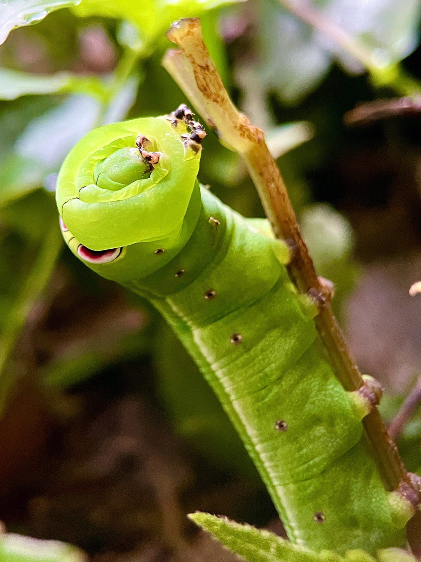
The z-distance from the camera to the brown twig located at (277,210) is 9.1 centimeters.
